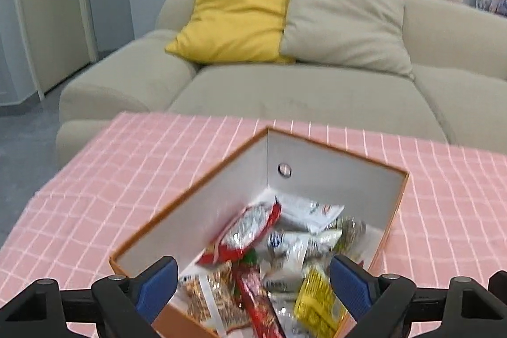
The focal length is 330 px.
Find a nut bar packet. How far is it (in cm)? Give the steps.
Location: (240, 235)
Edge pixels: (212, 264), (271, 204)
Apparent size = sqrt((271 - 212)^2 + (264 - 204)^2) = 84 px
Actual size ≈ 10.8 cm
Depth = focal length * actual size / apparent size = 330 * 10.8 / 84 = 42.4 cm
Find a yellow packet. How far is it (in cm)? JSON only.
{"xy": [318, 309], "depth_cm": 30.7}
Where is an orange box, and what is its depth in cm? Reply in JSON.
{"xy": [326, 174], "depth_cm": 46.3}
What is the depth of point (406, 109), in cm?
78.3
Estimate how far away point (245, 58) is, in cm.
100.2
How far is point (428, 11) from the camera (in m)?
1.075
